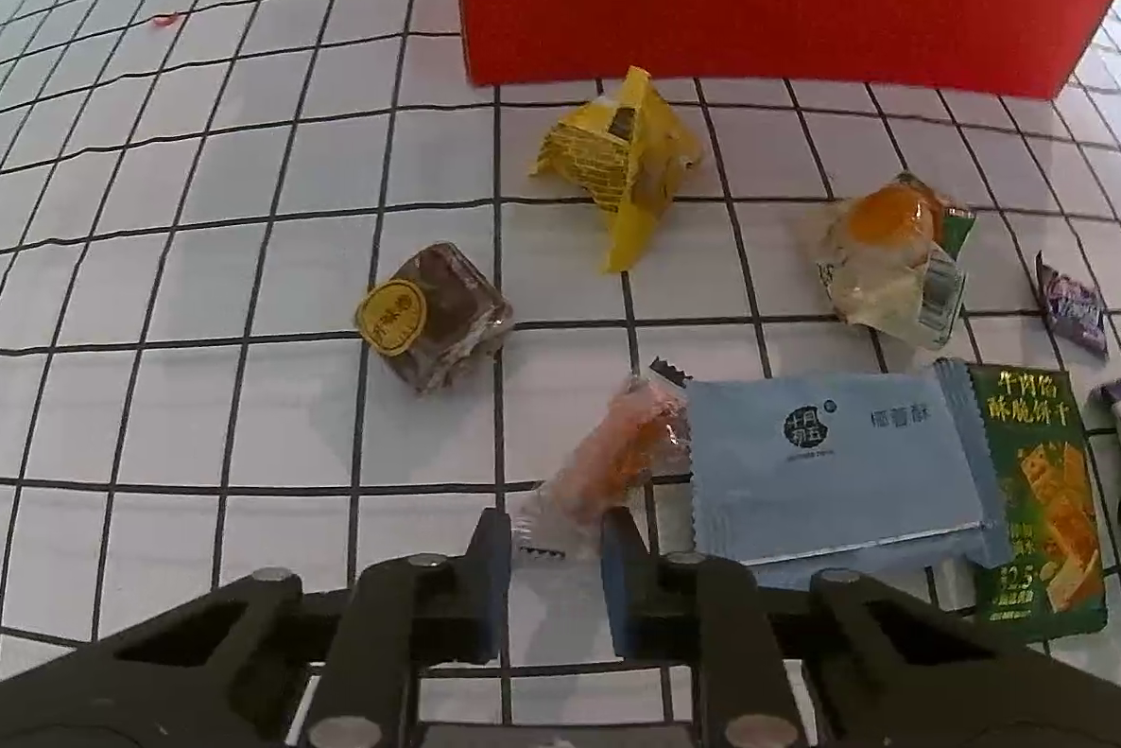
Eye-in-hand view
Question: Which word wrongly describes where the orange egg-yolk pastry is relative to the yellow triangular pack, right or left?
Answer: left

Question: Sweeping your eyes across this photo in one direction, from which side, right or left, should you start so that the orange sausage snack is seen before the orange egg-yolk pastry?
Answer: left

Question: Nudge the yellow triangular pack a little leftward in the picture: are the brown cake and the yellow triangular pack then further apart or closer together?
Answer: closer together

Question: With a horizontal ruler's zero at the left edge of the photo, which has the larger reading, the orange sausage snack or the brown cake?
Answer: the orange sausage snack

